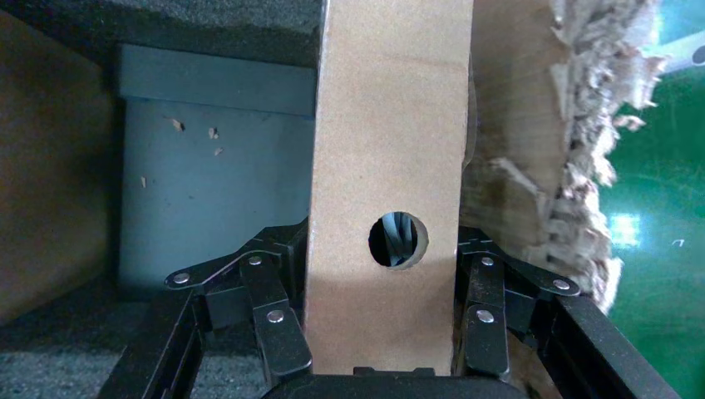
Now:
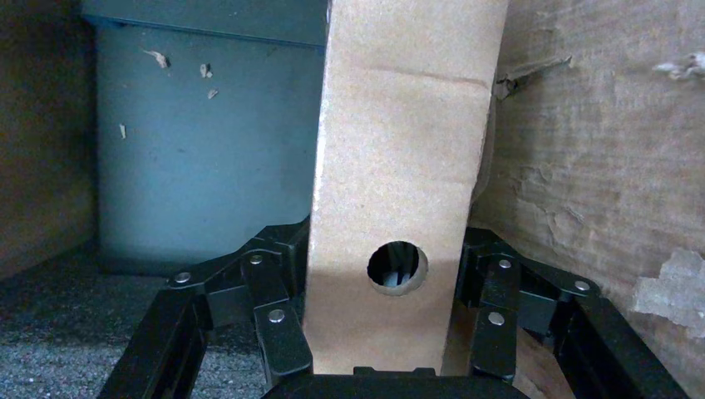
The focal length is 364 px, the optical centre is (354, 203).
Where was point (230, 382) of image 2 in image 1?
[231, 381]
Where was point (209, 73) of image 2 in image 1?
[215, 135]
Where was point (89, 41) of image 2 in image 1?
[121, 112]
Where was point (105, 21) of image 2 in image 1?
[134, 97]
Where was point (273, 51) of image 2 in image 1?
[267, 118]
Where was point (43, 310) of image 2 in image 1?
[77, 329]
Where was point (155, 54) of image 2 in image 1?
[172, 121]
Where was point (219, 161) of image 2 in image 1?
[221, 206]
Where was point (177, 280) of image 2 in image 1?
on the gripper
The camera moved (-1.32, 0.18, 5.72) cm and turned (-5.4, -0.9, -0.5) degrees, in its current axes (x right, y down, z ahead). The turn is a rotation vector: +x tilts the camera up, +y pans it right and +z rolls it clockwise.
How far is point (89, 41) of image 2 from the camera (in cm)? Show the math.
In image 1: (121, 112)
Lens distortion: small
With the camera's turn undone = (121, 112) rotated by (5.4, 0.9, 0.5) degrees = (123, 74)
Disparity in x = 123 - 89 = 34 px
Pixels from centre = 123 - 354 = -231 px
Depth = (focal length * move right - pixels from centre * move ahead) / disparity = (364 * (-1.32) - (-231) * 5.72) / 34 = (-480.48 - (-1321.32)) / 34 = 840.84 / 34 = 24.7 cm
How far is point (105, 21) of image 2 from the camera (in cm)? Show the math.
In image 1: (134, 97)
Lens distortion: small
With the camera's turn undone = (134, 97) rotated by (5.4, 0.9, 0.5) degrees = (136, 58)
Disparity in y = 58 - 21 = 37 px
Pixels from centre = 58 - 203 = -145 px
Depth = (focal length * move down - pixels from centre * move ahead) / disparity = (364 * 0.18 - (-145) * 5.72) / 37 = (65.52 - (-829.4)) / 37 = 894.92 / 37 = 24.2 cm
